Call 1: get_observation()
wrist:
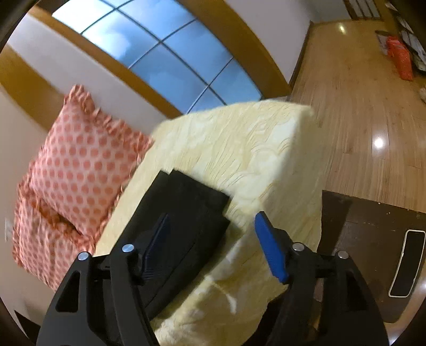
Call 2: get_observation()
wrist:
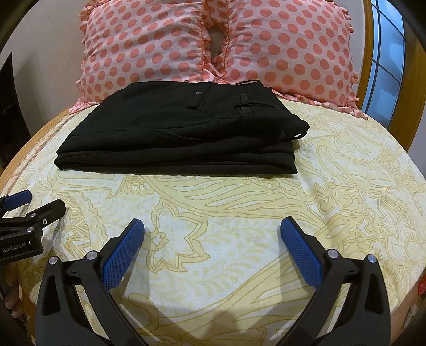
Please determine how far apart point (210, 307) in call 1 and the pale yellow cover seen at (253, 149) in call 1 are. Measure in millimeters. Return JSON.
{"estimate_mm": 163}
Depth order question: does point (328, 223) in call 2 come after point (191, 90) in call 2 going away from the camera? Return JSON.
{"estimate": false}
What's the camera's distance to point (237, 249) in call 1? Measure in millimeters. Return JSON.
{"estimate_mm": 120}
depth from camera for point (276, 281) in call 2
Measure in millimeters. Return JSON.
{"estimate_mm": 80}
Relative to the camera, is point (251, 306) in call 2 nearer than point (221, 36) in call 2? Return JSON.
{"estimate": true}
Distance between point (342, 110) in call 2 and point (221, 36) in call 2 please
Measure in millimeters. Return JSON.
{"estimate_mm": 396}
